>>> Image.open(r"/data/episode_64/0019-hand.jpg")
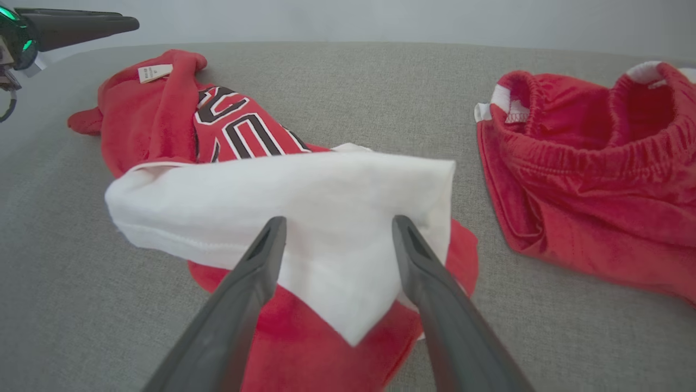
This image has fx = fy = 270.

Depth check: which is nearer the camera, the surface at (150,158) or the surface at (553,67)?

Closer: the surface at (150,158)

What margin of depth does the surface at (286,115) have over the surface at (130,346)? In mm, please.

Around 86 millimetres deeper.

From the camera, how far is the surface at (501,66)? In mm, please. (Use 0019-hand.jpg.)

Its depth is about 259 millimetres.

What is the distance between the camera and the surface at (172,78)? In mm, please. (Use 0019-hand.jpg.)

Around 210 millimetres.

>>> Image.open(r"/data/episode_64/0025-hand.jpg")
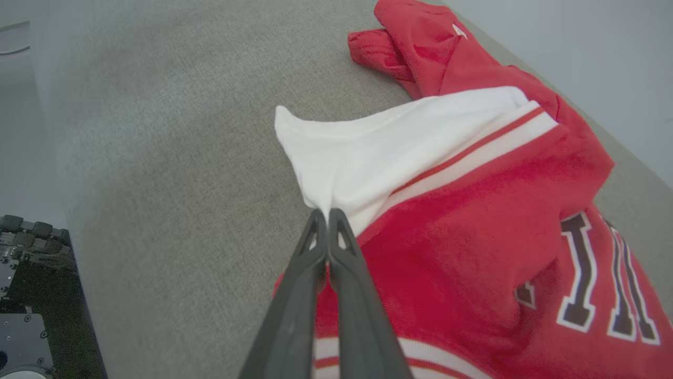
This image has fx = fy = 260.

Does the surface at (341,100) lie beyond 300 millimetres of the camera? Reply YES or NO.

NO.

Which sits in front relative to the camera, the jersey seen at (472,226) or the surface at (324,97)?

The nearer one is the jersey seen at (472,226).

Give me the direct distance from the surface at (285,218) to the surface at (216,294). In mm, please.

approx 55 millimetres

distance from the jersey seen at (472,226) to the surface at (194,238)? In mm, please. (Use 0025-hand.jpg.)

I'd say 151 millimetres.

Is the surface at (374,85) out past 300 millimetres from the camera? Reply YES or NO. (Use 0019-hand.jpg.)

NO.

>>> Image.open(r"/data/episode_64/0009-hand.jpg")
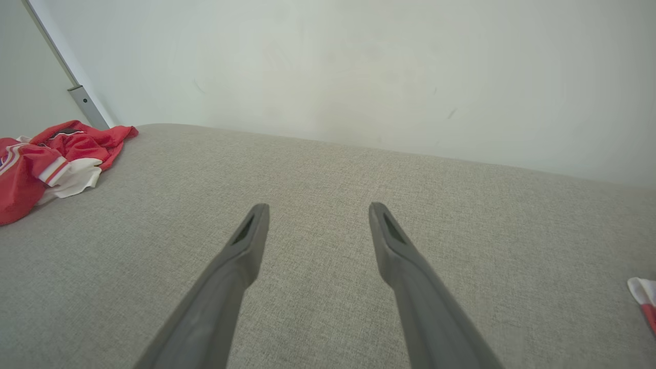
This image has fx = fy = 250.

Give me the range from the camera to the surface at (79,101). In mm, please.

745 millimetres or so.

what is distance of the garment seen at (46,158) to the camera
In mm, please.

Roughly 258 millimetres.

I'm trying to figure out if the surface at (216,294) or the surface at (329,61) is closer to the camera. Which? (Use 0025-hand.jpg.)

Should be the surface at (216,294).

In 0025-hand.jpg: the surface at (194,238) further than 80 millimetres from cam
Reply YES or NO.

YES.

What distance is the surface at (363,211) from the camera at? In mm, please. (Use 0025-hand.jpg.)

About 114 millimetres.

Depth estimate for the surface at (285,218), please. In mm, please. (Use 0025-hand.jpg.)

It's roughly 156 millimetres from the lens.

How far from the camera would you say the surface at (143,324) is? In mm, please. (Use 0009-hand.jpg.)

Maybe 164 millimetres.

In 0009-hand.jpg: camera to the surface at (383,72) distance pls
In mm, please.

Roughly 408 millimetres.

